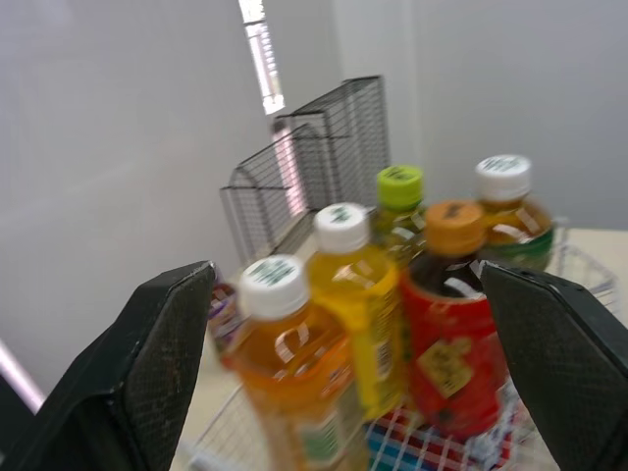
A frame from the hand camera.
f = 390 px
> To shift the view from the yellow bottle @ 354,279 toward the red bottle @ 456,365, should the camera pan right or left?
Right
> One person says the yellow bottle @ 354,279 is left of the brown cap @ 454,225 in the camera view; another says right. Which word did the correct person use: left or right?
Left
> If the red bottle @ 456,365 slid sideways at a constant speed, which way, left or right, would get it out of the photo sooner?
Right
